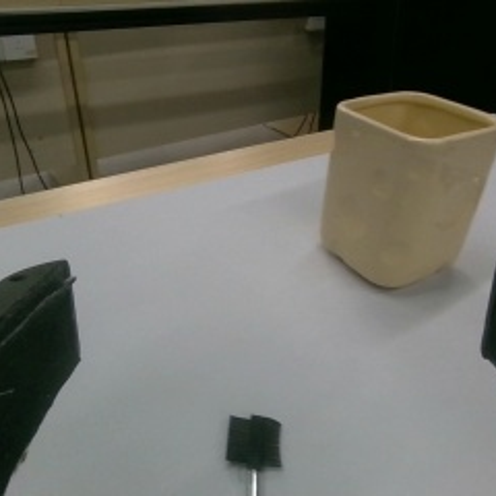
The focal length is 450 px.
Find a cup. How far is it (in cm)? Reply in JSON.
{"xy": [416, 141], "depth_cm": 24.1}
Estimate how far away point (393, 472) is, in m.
0.20
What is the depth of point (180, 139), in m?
1.66
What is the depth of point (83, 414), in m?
0.22
